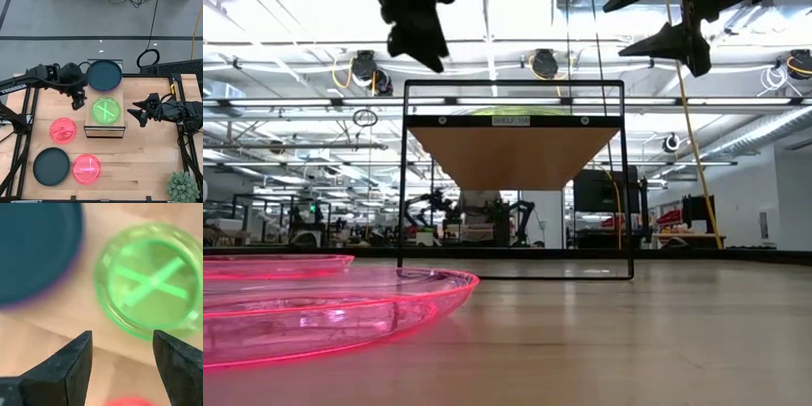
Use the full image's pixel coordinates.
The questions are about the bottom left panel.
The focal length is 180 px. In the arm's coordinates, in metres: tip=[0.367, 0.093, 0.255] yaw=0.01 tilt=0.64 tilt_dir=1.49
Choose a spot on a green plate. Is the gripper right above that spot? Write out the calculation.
Green plate: pixel (154, 282)
Where the gripper would land: (109, 349)
Gap right in the image ≈ 0.059 m
Gap up in the image ≈ 0.086 m
Image right, in the arm's axes = (cos(yaw), sin(yaw)) = (cos(0.01), sin(0.01)) = (1.000, 0.010)
Image up, in the arm's axes = (-sin(yaw), cos(yaw)) = (-0.010, 1.000)
Move = gap right × image right + gap up × image up = 0.059 × (1.000, 0.010) + 0.086 × (-0.010, 1.000) = (0.058, 0.087) m
New position = tip + move = (0.367, 0.093) + (0.058, 0.087) = (0.425, 0.180) m
Length of the move = √(0.058² + 0.087²) = 0.105 m
Lined up (within 0.02 m)? 0.105 ≥ 0.02, so no
